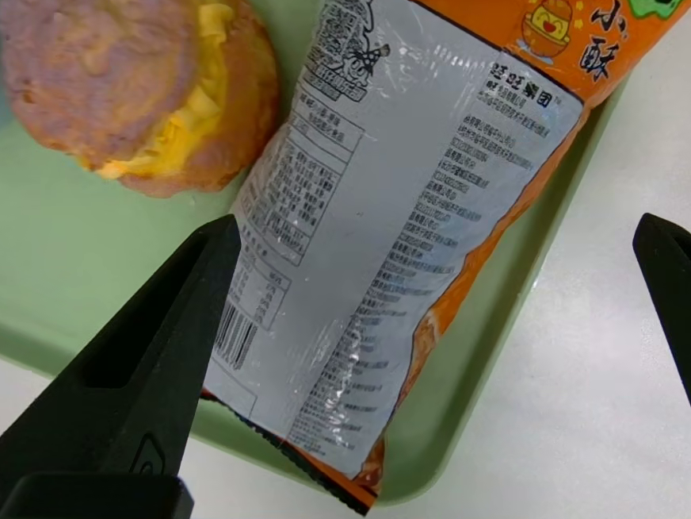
Q1. ok so the bun near (141, 75) and the tray near (489, 321), which one is further away from the camera in this shot
A1. The tray

Q2. Guess how far the packet near (387, 225) is from the lens. (Unit: inches)
A2. Approximately 5.3 inches

Q3. Quick one: depth of the spot at pixel (272, 489) (inches)?
A3. Approximately 9.4 inches

Q4. Is the spot at pixel (500, 39) less than 3 inches out from the lens?
A4. No

Q5. For this image, determine the depth of the spot at pixel (157, 159). (Unit: inches)
A5. Approximately 6.1 inches

Q6. Which is closer to where the photo was taken from, the spot at pixel (174, 162) or the spot at pixel (178, 339)?
A6. The spot at pixel (178, 339)

Q7. please estimate depth for the spot at pixel (141, 186)
(Unit: inches)
A7. Approximately 6.7 inches

Q8. How far back from the lens is the spot at pixel (395, 333) (inches)?
A8. Approximately 6.0 inches

